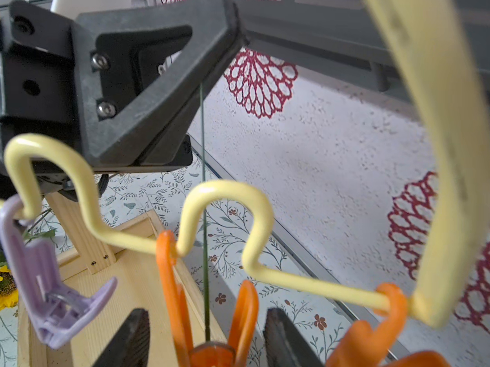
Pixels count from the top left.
Prompt: Which ways, and how much each, should the gripper shift so its fingertips land on the orange clothespin at <213, 362>?
Response: 2 millimeters to the right, 5 millimeters down, 9 millimeters back

